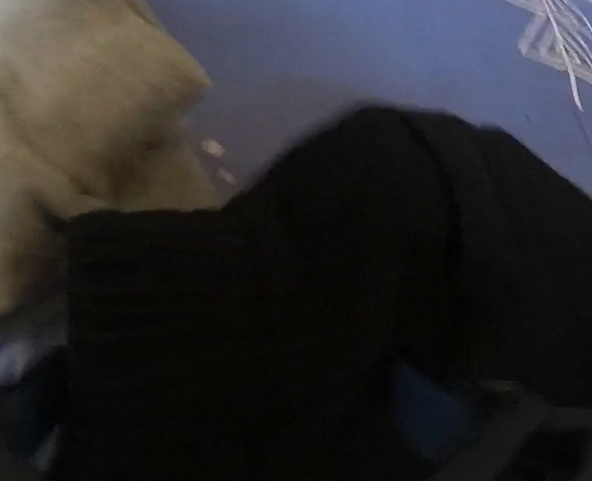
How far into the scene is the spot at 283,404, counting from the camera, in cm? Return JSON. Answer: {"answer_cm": 12.6}
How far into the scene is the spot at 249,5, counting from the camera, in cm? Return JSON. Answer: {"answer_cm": 25.6}
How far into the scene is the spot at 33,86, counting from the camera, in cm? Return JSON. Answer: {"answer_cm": 13.4}
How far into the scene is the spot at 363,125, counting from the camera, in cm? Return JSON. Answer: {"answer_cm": 16.1}
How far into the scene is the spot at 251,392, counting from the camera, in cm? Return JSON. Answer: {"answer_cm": 12.4}
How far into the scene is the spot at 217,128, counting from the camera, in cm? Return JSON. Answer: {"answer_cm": 21.4}
